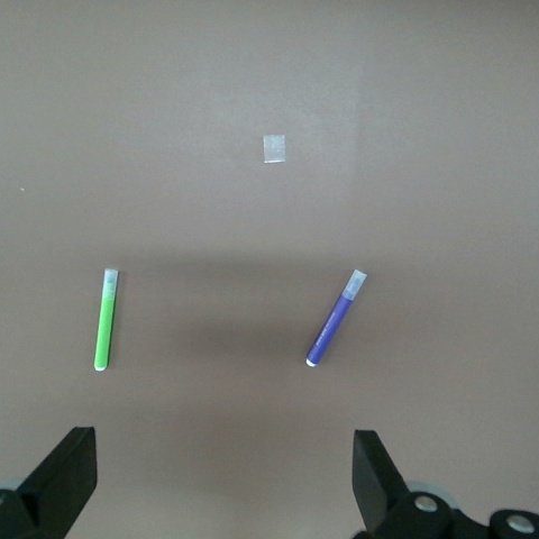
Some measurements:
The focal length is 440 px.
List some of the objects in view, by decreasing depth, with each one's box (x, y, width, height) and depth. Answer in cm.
green marker: [94, 268, 24, 104]; 54.7 cm
blue marker: [307, 270, 60, 97]; 53.9 cm
clear tape piece: [263, 135, 22, 28]; 50.4 cm

